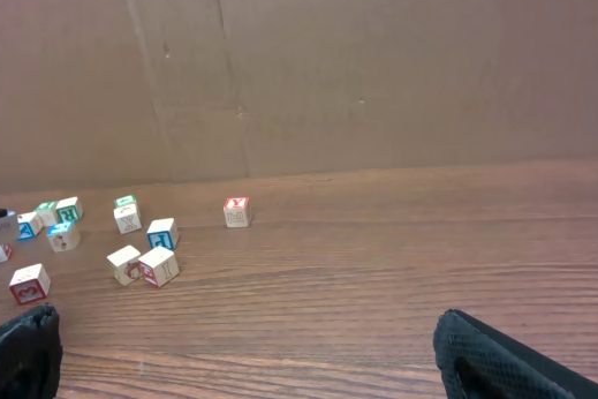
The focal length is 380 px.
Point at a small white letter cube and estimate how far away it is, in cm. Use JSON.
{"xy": [123, 258], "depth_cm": 42.7}
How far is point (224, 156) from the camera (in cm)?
65.7
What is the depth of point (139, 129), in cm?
67.0
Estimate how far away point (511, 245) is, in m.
0.390
